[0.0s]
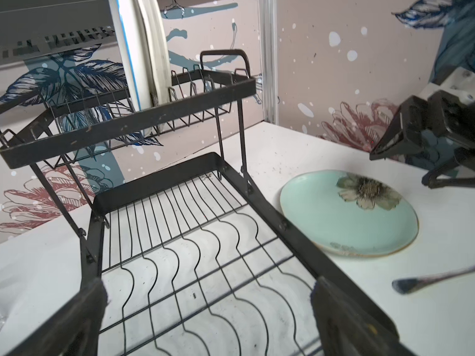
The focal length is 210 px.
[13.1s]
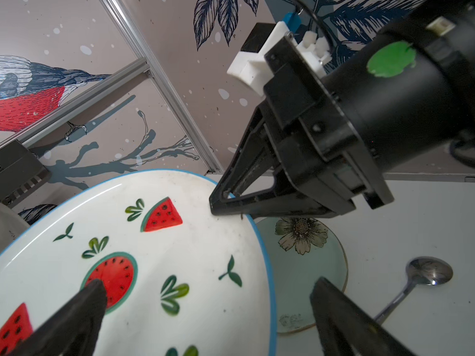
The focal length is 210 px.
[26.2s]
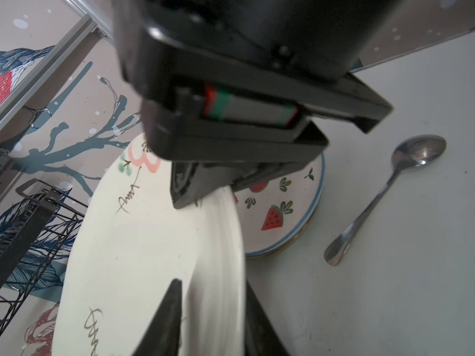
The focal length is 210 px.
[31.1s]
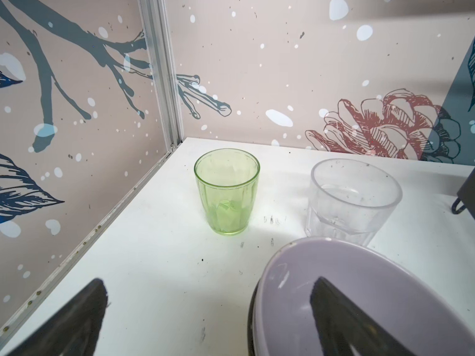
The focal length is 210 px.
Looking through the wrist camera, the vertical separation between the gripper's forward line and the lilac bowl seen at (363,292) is 4.5 centimetres down.
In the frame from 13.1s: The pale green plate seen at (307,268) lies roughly 31.2 centimetres from the fingertips.
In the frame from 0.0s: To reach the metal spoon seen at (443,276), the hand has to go right.
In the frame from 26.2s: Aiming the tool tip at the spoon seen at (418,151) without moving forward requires 22.5 centimetres to the right and 0.2 centimetres up.
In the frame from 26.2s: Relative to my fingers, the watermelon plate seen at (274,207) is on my right.
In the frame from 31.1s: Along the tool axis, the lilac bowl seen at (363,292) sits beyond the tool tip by 2.8 centimetres.
